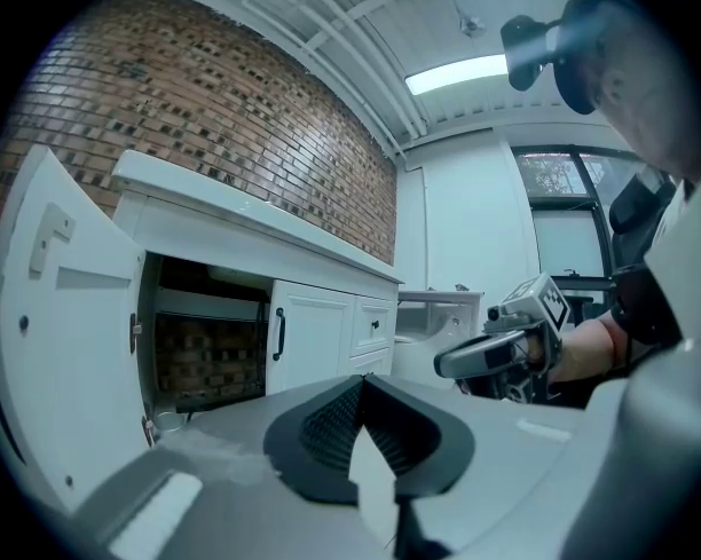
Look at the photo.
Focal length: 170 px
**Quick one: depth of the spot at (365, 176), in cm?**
~153.4 centimeters

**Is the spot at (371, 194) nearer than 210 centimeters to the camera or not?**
Yes

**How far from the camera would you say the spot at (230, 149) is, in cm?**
~62.2 centimeters

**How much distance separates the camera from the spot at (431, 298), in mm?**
~1164 millimeters

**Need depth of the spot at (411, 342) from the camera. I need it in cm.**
~104.9 centimeters

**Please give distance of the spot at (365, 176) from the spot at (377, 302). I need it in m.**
~1.356 meters

